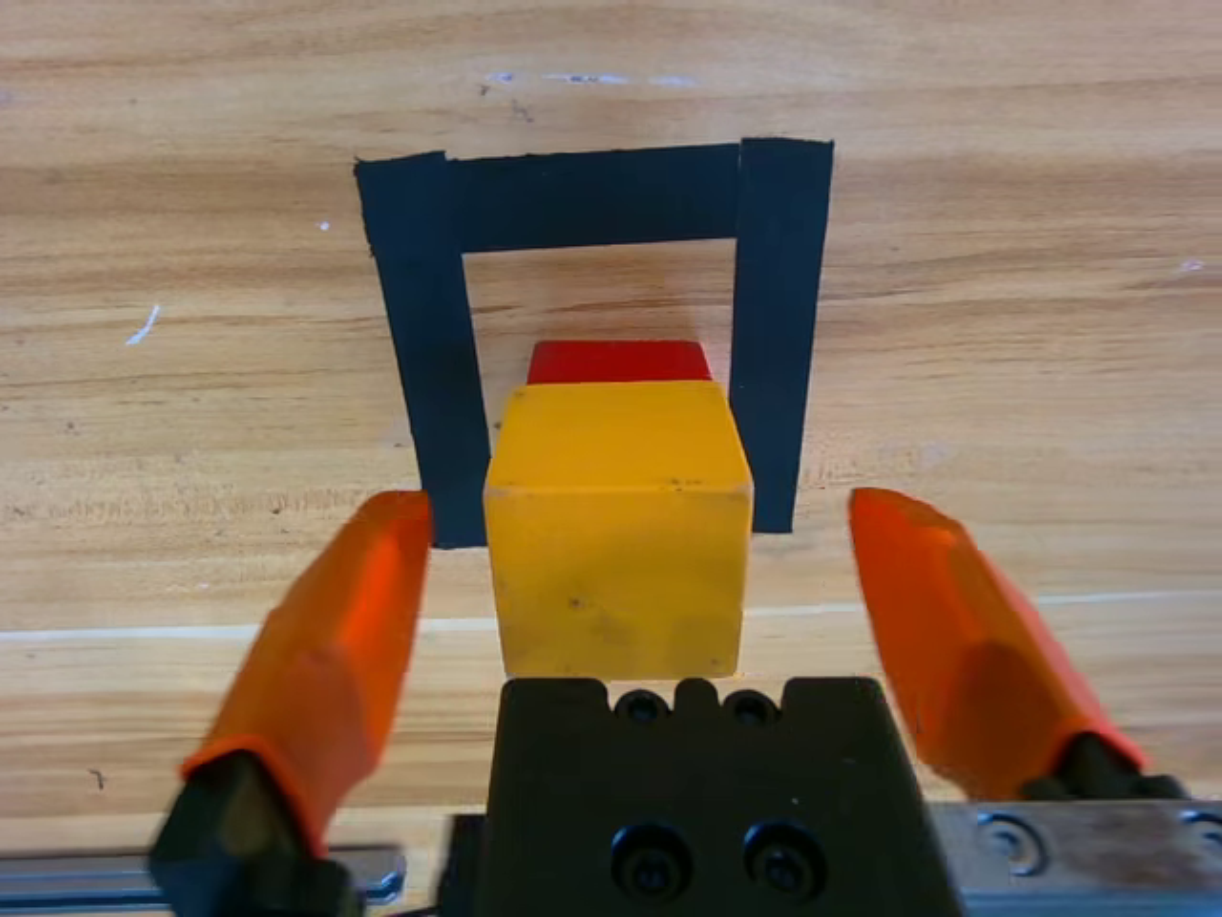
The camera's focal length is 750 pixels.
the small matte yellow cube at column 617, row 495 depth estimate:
4.3 inches
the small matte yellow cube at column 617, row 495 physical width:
1.5 inches
